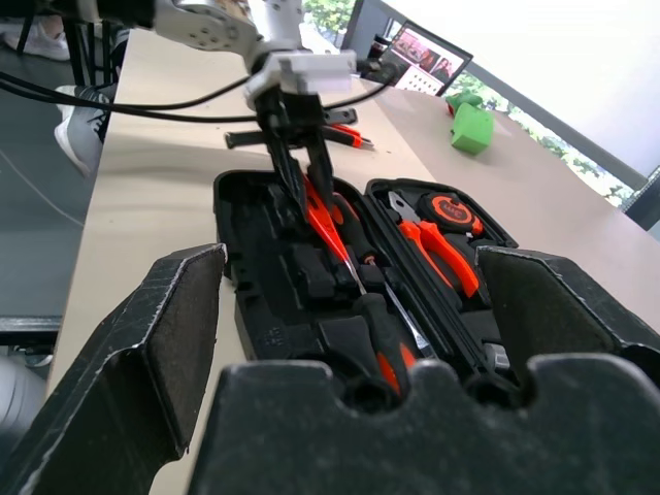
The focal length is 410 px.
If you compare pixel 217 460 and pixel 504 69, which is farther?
pixel 504 69

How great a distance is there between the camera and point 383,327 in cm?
27.3

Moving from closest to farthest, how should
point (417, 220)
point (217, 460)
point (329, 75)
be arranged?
point (217, 460) < point (329, 75) < point (417, 220)

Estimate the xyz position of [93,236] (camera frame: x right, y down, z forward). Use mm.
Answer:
(-161, -6, 284)

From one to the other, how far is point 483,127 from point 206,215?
19.30 inches

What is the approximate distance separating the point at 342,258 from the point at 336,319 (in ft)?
0.199

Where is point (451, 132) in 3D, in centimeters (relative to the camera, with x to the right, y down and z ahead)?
(22.5, -19.9, 71.9)

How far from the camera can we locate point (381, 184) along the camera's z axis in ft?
1.404

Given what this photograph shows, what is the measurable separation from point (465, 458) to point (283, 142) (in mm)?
317

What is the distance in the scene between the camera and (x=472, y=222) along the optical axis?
1.370 ft

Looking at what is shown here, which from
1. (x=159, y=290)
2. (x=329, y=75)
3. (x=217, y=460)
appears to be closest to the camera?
(x=217, y=460)

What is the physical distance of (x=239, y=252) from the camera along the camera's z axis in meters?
0.281

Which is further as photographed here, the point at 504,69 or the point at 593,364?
the point at 504,69

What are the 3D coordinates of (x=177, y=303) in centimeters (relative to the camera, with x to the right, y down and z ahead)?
(-2.5, 1.0, 6.8)

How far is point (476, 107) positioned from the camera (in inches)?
26.06

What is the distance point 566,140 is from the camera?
82.2 centimetres

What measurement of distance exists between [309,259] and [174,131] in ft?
0.714

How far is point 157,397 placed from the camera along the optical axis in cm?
6.2

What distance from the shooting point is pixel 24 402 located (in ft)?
1.306

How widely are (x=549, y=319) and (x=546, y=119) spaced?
0.931m

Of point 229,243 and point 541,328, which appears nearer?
point 541,328

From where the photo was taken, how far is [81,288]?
9.86 inches

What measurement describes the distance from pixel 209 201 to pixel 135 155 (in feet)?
0.284
